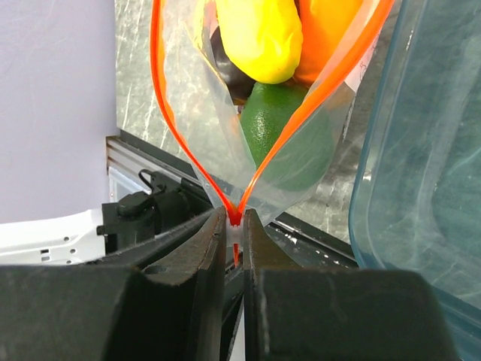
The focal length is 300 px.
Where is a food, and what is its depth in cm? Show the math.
Position in the image: (239, 83)
Edge pixels: (213, 33), (247, 97)
Apparent span = √((247 - 213)² + (97 - 33)²) = 72 px
Physical span ≈ 5.1 cm
Depth = focal length × physical span / apparent span = 300 × 5.1 / 72 = 21.2 cm
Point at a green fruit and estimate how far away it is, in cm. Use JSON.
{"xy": [301, 163], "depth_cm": 20.6}
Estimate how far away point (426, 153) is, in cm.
25.6
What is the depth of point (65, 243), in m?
0.35
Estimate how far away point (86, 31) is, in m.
0.56
